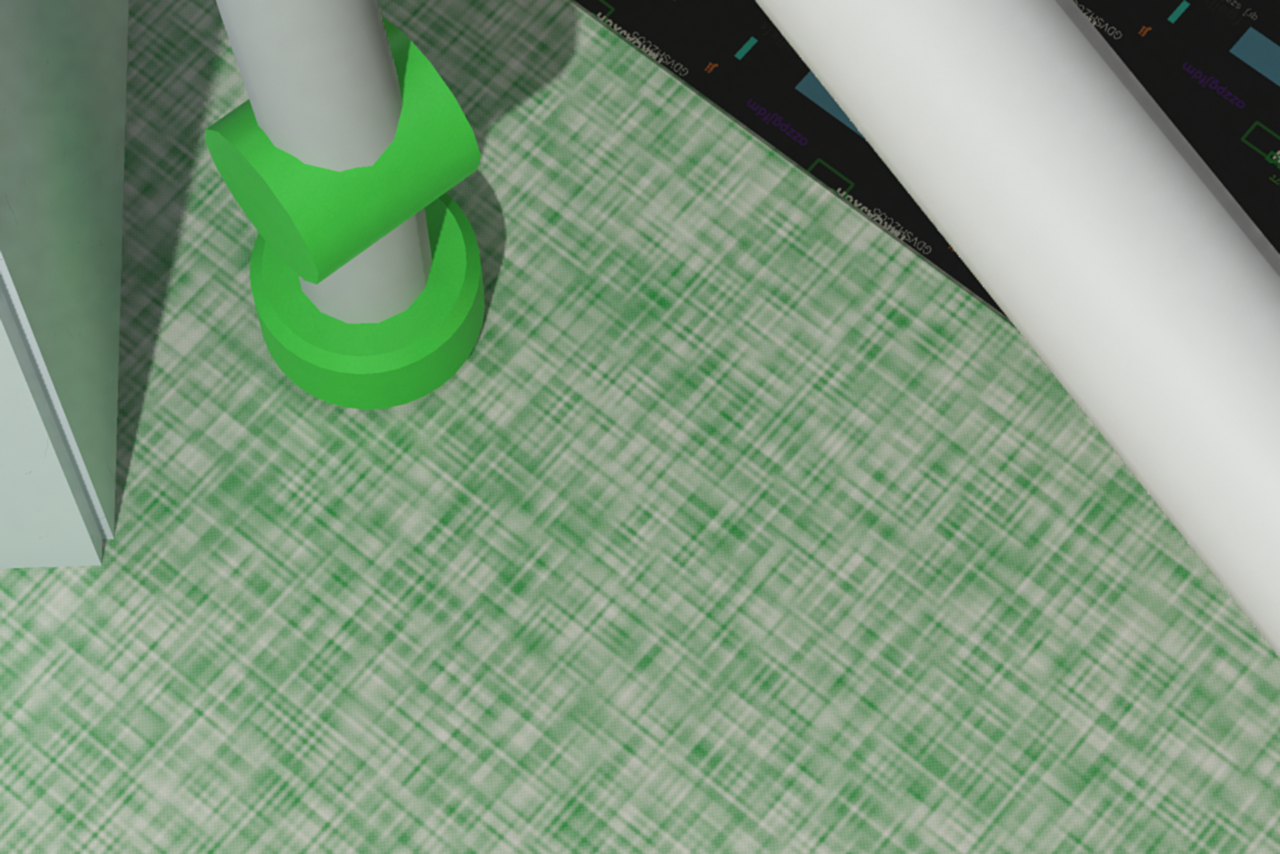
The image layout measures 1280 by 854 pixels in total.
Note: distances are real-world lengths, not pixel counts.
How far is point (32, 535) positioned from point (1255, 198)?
0.896m

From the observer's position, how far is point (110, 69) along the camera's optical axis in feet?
3.726

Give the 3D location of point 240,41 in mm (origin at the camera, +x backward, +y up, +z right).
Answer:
(-967, 101, -104)

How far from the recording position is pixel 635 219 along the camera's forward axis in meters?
1.151

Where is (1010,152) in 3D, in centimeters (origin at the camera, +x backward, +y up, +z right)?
(-59.0, 4.4, 5.9)

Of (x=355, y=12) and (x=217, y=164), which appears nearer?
(x=355, y=12)

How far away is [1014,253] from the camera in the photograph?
1.948ft

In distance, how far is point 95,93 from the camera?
1102mm

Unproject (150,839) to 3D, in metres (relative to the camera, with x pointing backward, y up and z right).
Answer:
(-1.075, -0.120, -0.142)

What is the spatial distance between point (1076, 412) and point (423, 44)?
9.40 inches

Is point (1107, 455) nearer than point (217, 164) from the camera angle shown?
No

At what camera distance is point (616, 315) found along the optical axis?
1138mm

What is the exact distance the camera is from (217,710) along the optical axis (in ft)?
3.577

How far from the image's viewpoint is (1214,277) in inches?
23.07

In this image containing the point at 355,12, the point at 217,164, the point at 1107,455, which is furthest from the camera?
the point at 1107,455

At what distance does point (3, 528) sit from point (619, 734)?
0.190 meters

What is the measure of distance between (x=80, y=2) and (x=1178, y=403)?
564mm

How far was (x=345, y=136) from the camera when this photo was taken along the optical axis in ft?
3.279

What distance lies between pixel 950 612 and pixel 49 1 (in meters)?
0.318

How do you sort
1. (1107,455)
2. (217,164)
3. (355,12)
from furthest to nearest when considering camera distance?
1. (1107,455)
2. (217,164)
3. (355,12)

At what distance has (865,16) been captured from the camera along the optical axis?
0.596 meters

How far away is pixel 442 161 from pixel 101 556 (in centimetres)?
17.5

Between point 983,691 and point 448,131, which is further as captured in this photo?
point 983,691
